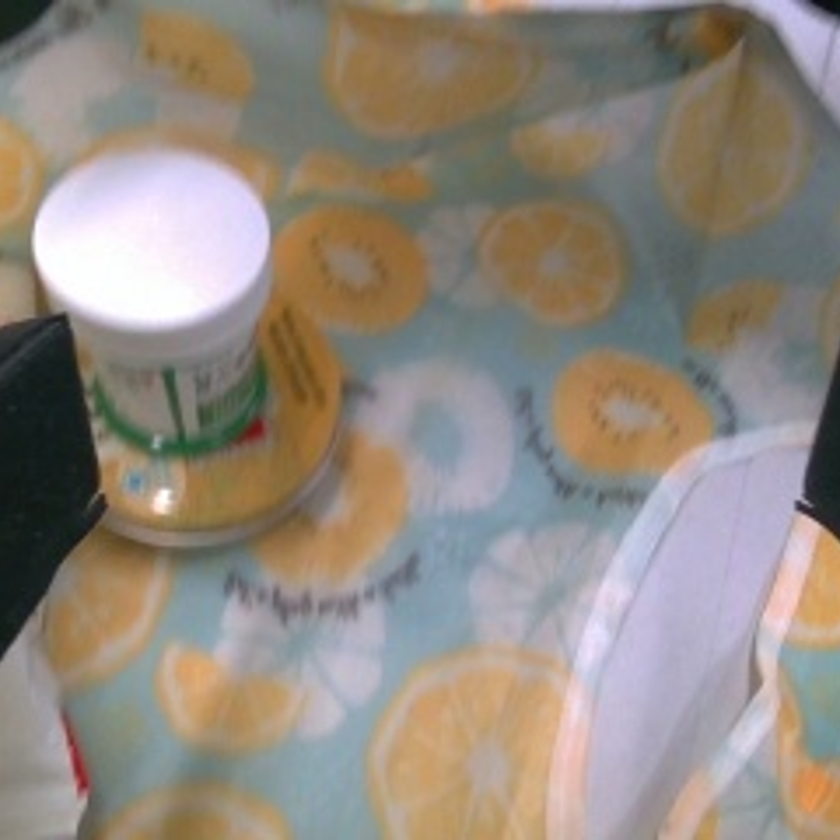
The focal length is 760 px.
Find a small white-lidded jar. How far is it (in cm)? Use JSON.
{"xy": [155, 222], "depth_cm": 13.5}
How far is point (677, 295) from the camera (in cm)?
23.8
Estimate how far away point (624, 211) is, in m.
0.251
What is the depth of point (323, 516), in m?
0.194
